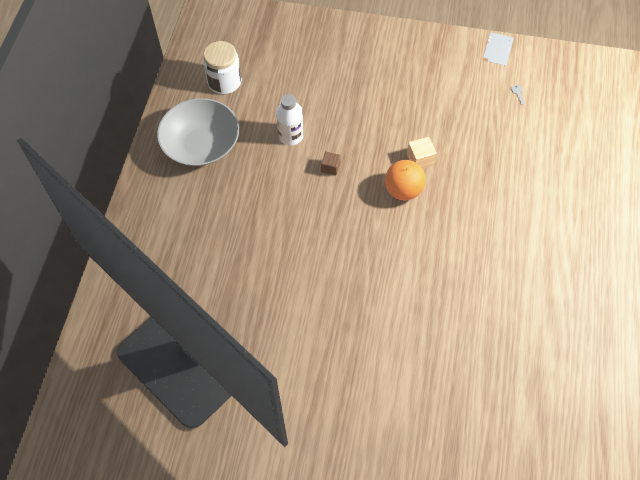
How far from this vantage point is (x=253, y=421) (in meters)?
1.420

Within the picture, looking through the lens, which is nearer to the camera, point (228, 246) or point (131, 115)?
point (228, 246)

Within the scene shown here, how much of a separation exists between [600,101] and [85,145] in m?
1.132

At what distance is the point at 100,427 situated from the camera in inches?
55.82

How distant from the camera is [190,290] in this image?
1.543 meters

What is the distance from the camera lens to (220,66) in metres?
1.685

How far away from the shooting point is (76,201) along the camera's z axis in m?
1.151

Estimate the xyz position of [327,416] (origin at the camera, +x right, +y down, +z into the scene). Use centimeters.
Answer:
(1.3, 31.3, 142.3)

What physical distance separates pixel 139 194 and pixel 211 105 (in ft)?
0.807

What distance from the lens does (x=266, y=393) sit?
1076 mm

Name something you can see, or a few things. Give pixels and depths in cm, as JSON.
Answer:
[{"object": "monitor", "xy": [175, 316], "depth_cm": 119.8}]

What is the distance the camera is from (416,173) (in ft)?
5.183

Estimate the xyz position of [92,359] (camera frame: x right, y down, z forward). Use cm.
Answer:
(-41.9, 22.0, 147.8)

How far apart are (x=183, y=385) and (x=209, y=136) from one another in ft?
1.807

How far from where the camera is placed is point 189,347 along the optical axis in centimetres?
130.8

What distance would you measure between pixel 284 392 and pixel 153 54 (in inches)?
42.23

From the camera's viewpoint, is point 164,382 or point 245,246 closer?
point 164,382

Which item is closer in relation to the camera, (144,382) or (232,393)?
(232,393)
